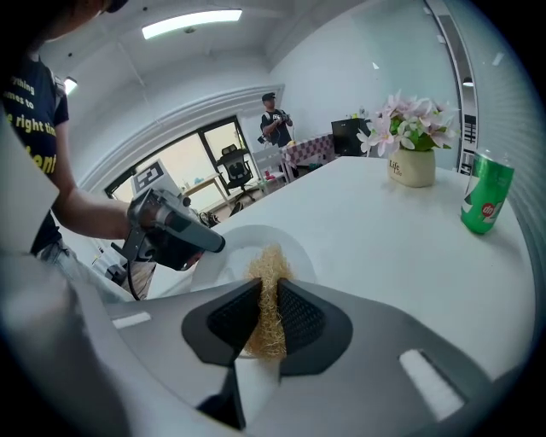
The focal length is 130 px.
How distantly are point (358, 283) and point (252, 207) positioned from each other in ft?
1.038

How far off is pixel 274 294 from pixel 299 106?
3.150 meters

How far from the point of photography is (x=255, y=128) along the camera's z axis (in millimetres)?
2684

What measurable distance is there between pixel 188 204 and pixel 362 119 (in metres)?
2.032

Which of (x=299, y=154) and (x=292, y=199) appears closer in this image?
(x=292, y=199)

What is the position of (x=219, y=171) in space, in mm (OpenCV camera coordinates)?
(-1248, -1031, 2865)

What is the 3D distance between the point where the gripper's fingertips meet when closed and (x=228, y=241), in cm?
8.9

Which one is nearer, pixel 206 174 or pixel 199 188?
pixel 199 188

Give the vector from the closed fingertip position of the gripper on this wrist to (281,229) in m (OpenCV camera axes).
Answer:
(0.025, -0.025, 0.150)

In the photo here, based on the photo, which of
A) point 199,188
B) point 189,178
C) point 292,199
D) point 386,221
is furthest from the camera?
point 189,178

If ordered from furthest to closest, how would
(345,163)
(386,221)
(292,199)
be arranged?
(345,163) → (292,199) → (386,221)

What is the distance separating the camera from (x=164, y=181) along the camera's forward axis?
160 millimetres

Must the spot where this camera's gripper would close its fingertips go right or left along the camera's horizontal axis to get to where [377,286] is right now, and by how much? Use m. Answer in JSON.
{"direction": "right", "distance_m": 0.121}

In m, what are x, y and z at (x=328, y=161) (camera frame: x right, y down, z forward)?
(1.128, -1.058, 2.320)

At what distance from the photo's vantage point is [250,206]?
0.385m

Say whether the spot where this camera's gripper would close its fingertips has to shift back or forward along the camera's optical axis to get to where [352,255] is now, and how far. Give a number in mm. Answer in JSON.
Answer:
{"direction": "forward", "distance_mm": 44}

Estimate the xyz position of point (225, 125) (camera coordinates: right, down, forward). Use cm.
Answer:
(-109.3, -211.0, 258.7)

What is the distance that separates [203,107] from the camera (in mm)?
1804

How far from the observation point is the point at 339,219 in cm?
21.6

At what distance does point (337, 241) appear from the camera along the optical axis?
0.180 metres

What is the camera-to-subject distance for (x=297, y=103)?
214.8 cm

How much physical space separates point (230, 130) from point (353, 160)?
3.183 meters

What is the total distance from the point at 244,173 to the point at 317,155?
162.9 cm

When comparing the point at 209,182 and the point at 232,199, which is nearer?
the point at 209,182

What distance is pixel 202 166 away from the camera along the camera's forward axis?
2664 mm

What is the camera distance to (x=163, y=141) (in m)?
1.962

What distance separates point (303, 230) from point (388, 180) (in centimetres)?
26.0
